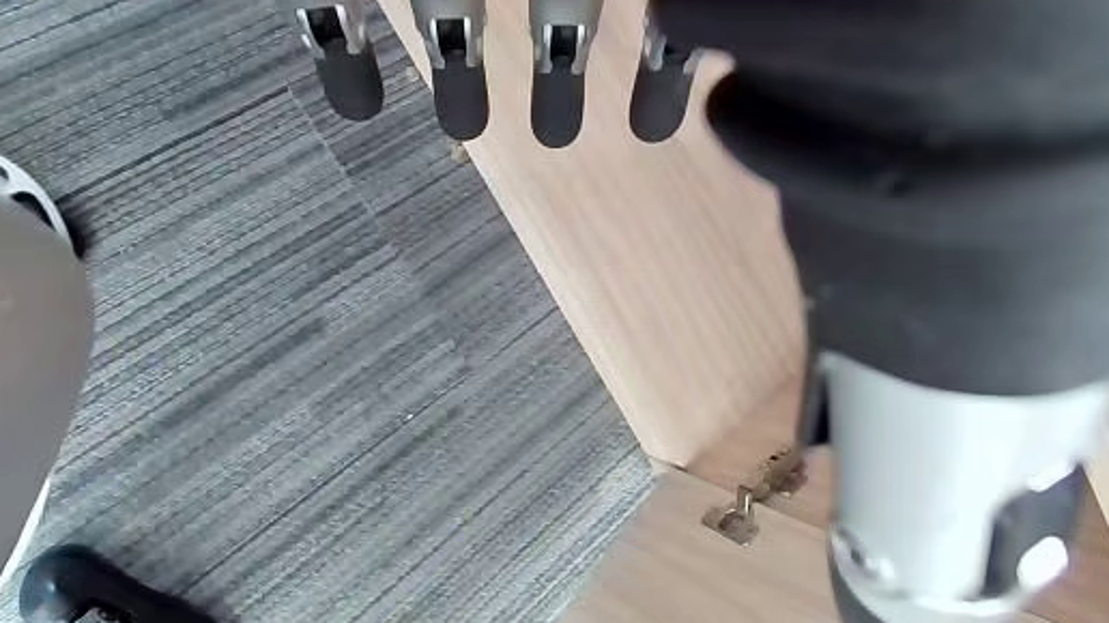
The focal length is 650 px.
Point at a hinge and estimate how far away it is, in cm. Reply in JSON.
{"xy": [781, 477], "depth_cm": 58.1}
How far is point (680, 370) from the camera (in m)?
0.68
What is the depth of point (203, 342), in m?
0.56
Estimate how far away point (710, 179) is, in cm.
70.2
